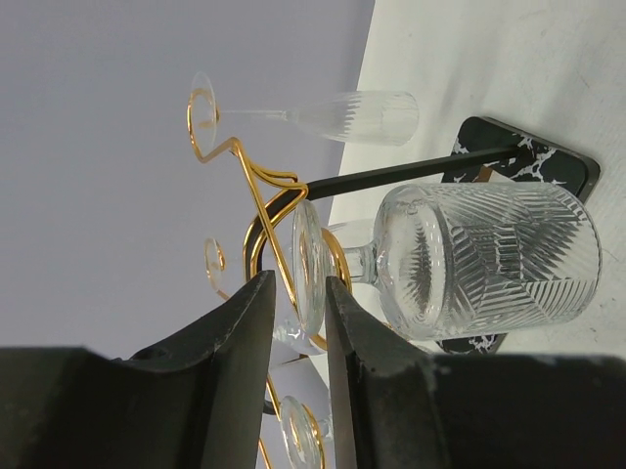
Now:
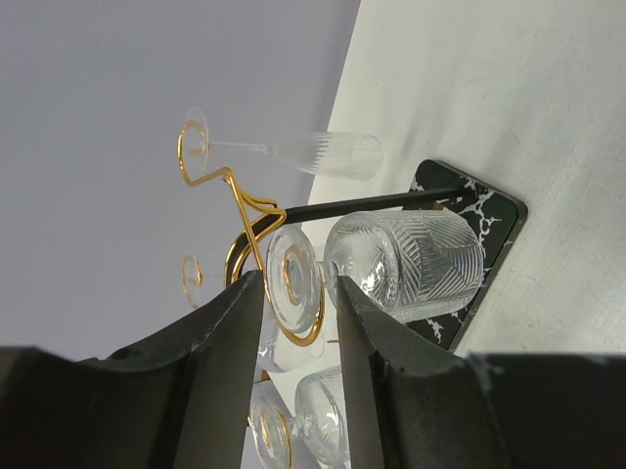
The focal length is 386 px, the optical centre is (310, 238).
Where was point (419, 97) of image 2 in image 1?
[460, 43]
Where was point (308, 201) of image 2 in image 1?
[339, 173]
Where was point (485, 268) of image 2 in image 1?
[547, 242]
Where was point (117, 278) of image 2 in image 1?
[146, 262]
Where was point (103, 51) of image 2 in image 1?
[106, 20]
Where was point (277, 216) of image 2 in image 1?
[298, 192]
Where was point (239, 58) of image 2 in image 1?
[254, 16]
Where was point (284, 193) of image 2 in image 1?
[312, 165]
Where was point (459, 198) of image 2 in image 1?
[511, 160]
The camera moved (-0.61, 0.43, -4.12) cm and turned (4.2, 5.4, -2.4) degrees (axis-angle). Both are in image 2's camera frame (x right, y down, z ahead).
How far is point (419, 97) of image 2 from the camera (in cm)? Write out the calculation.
Match in image 1: (460, 43)
Lens distortion: small
Without the rotation = (460, 43) rotated by (-4.2, -5.4, 2.4) degrees = (422, 88)
Disparity in y = 88 − 97 = -9 px, too small to triangulate
Estimated depth ≈ 48.0 cm
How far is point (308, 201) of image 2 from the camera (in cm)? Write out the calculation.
Match in image 1: (339, 173)
Lens distortion: small
Without the rotation = (339, 173) rotated by (-4.2, -5.4, 2.4) degrees = (305, 202)
Disparity in x = 305 − 308 = -3 px, too small to triangulate
Estimated depth ≈ 70.7 cm
